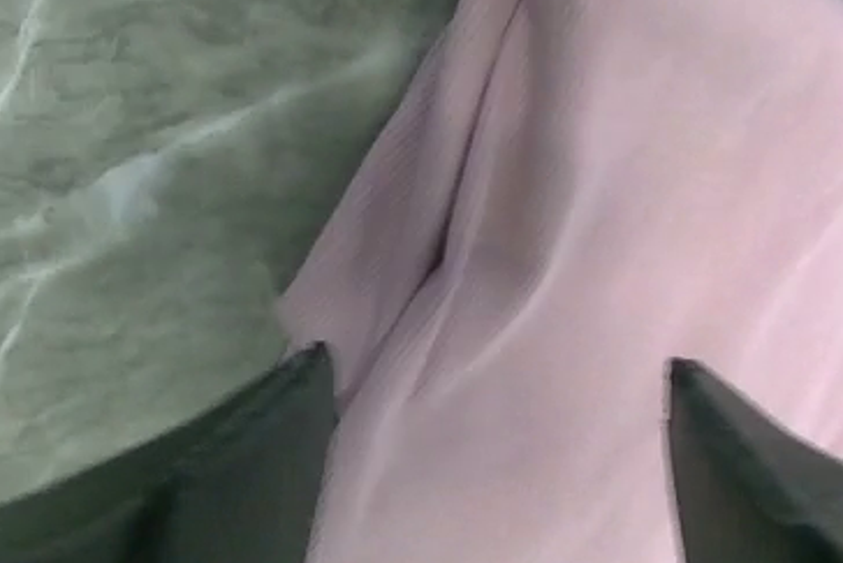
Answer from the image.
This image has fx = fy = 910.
Query: Test item: indicate whether the pink cloth at pixel (654, 154) is located left or right of the gripper.
Result: Right
Query: Compute the distance along the gripper's forward axis from the finger tips to the pink cloth at pixel (654, 154).
Result: 2.9 inches
